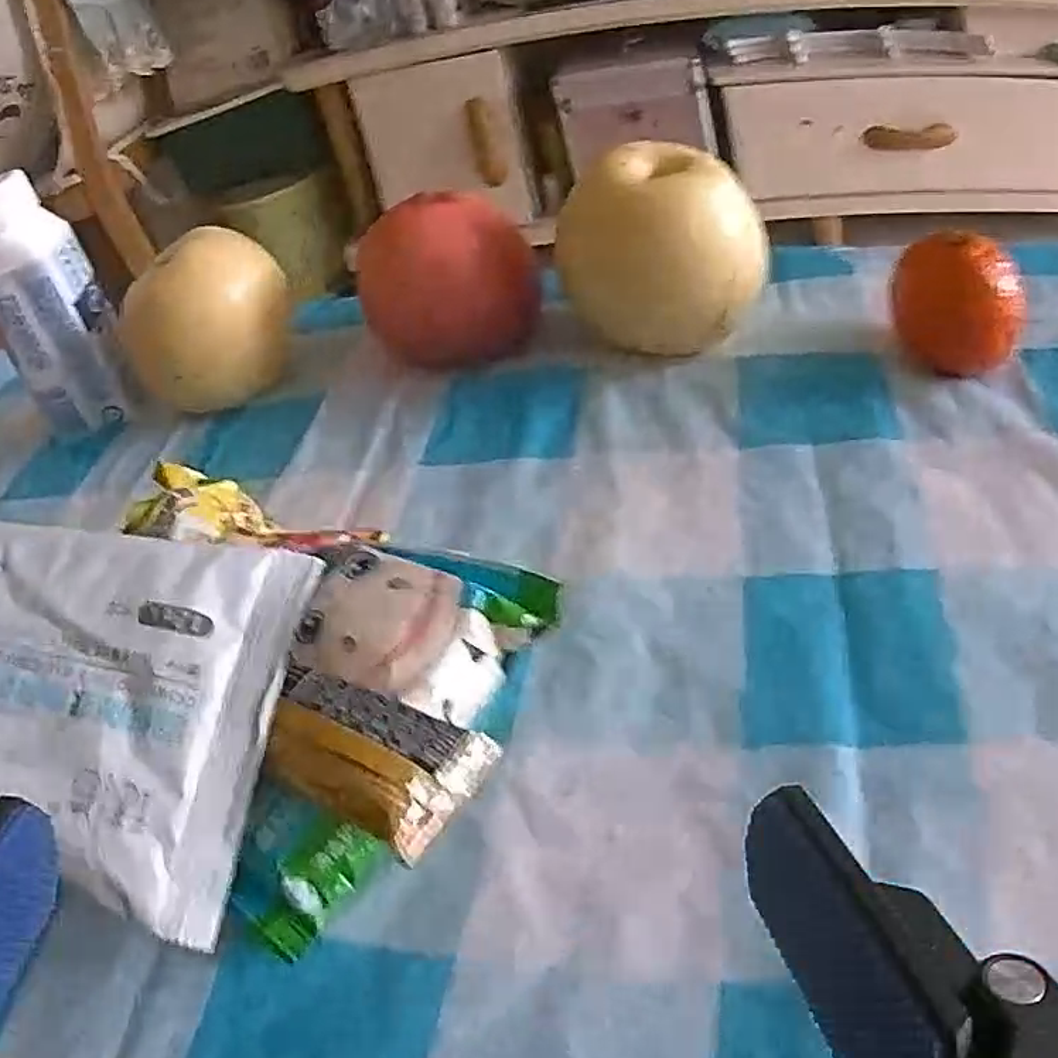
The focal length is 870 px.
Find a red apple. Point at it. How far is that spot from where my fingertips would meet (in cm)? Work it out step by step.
Where the fingertips would meet: pixel (416, 802), depth ≈ 12.9 cm
Red apple: pixel (444, 273), depth ≈ 31.9 cm
Ahead = object depth - fingertip depth = 31.9 - 12.9 = 19.0 cm
Right of the fingertips ≈ 1.3 cm
Down from the fingertips ≈ -14.6 cm
Distance = √(ahead² + right² + down²) = √(19.0² + 1.3² + (-14.6)²) = 24.0 cm
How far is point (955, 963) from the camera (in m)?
0.07
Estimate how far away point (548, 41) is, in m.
1.12
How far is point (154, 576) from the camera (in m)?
0.21
